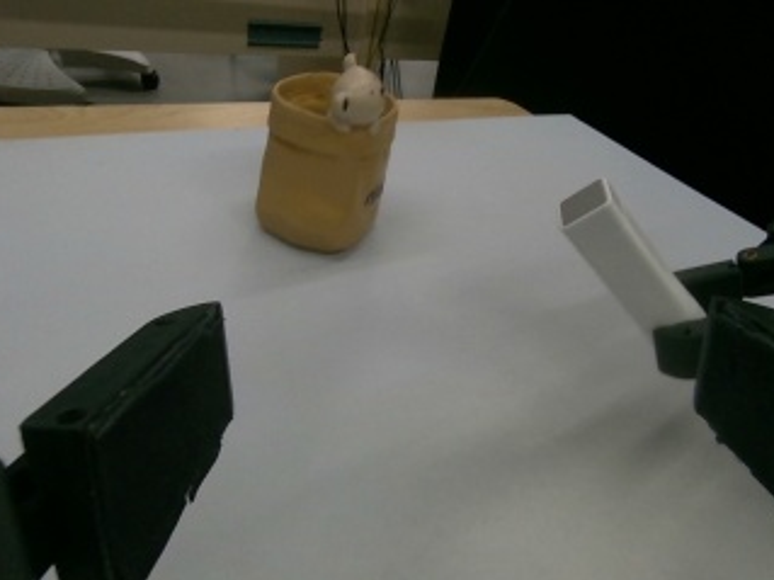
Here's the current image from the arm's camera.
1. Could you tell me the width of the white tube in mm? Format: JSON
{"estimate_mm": 20}
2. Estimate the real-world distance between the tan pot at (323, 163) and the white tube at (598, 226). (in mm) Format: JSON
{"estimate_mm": 147}
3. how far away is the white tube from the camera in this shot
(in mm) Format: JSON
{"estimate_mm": 180}
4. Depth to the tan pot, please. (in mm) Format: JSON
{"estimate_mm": 270}
